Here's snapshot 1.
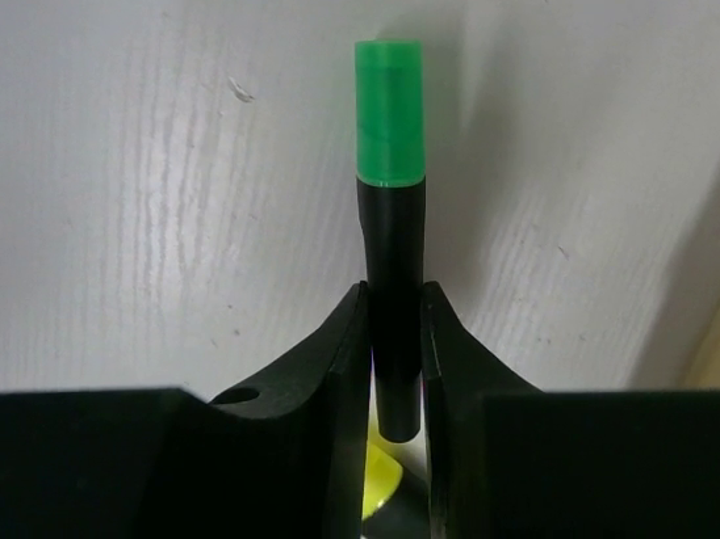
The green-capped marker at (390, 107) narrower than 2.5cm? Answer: yep
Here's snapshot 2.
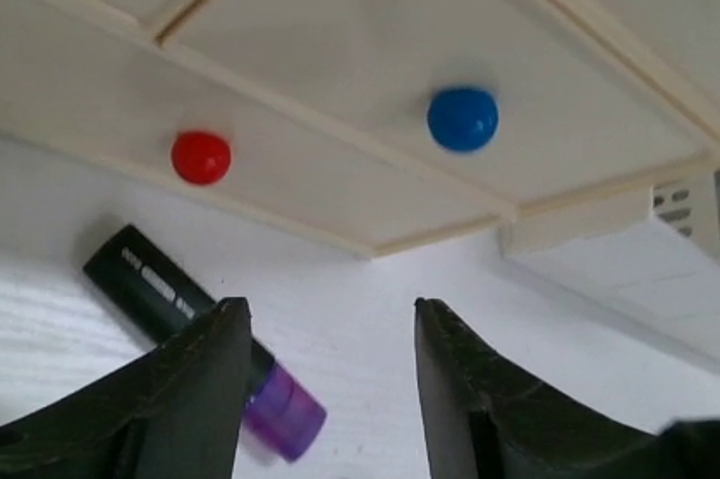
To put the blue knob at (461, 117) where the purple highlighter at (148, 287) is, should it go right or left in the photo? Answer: left
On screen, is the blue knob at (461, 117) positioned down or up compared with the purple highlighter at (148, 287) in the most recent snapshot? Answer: up
